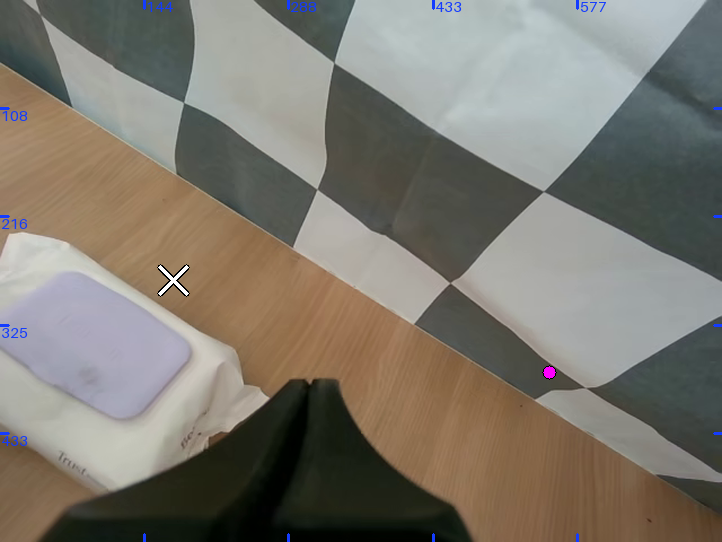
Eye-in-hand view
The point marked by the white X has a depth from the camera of 41 cm.
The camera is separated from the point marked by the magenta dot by 43 cm.
